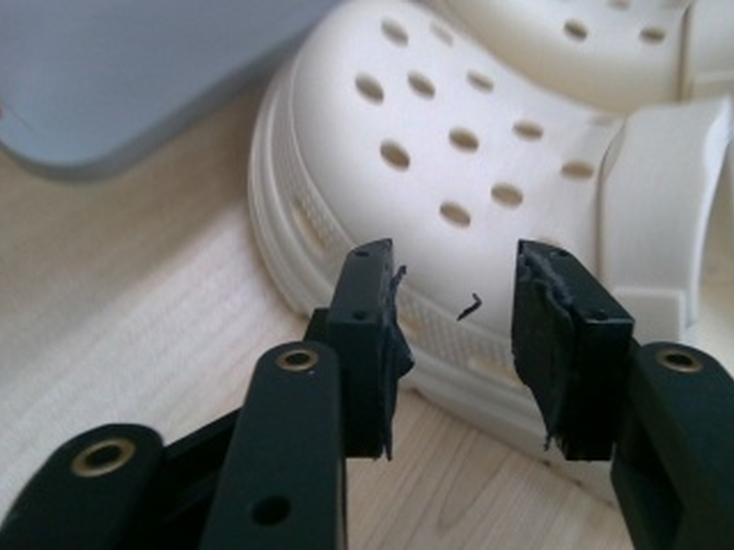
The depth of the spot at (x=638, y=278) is 0.119 m.
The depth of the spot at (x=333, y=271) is 0.157 m.
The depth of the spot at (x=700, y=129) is 0.119 m.
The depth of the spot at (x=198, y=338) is 0.171 m.
